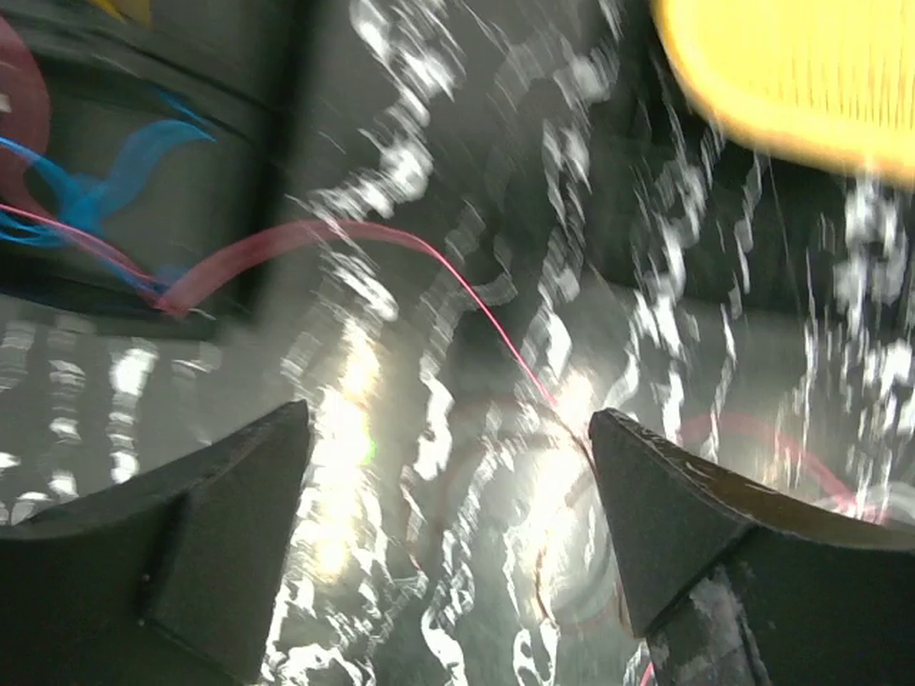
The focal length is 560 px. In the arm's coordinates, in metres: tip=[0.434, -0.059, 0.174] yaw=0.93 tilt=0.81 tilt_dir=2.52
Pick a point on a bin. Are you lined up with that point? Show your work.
Bin: pixel (815, 65)
Where the gripper would land, going straight down: (462, 365)
Gap right in the picture ≈ 0.153 m
Gap up in the picture ≈ 0.138 m
Picture right, in the arm's axes = (cos(yaw), sin(yaw)) = (cos(0.93), sin(0.93)) = (0.598, 0.802)
Picture up, in the arm's axes = (-sin(yaw), cos(yaw)) = (-0.802, 0.598)
Move = gap right × picture right + gap up × picture up = 0.153 × (0.598, 0.802) + 0.138 × (-0.802, 0.598) = (-0.019, 0.205) m
New position = tip + move = (0.434, -0.059) + (-0.019, 0.205) = (0.415, 0.146) m
Distance to move = √((-0.019)² + 0.205²) = 0.206 m
Lined up (within 0.02 m)? 0.206 ≥ 0.02, so no
